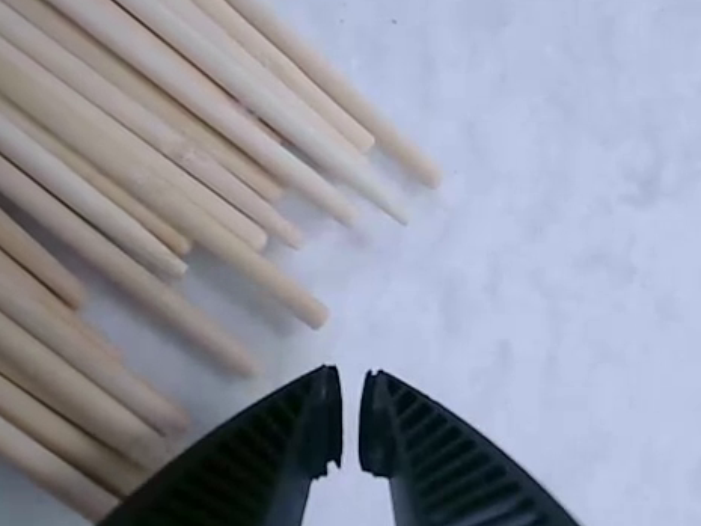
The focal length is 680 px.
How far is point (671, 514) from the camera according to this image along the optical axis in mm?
171

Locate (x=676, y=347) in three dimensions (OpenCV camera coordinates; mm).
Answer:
(87, 23, 178)

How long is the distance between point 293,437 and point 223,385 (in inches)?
1.53

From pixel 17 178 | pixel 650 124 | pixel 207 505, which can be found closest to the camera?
pixel 207 505

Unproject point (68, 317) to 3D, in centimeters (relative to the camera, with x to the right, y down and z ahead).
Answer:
(-5.4, 1.1, 13.5)

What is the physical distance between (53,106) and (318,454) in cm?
8.3

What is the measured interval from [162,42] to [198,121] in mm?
17

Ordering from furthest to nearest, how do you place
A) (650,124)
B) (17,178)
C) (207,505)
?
(650,124) > (17,178) > (207,505)

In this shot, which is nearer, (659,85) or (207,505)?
(207,505)

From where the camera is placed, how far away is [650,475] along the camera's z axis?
171 mm

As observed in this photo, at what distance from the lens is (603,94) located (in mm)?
181

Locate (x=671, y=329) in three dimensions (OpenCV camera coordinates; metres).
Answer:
(0.086, 0.018, 0.178)

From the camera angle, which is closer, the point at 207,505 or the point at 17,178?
the point at 207,505

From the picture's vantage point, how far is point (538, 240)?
170mm

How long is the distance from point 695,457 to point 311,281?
11.4 centimetres

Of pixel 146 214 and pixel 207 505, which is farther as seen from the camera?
pixel 146 214

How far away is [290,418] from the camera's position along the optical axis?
0.11 meters

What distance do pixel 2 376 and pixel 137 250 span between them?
0.111 feet

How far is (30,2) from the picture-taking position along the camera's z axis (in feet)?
0.45

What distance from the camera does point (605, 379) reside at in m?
0.17

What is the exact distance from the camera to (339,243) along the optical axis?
15.5cm

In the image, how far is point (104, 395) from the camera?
134 millimetres

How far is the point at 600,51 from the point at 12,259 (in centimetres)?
15.1
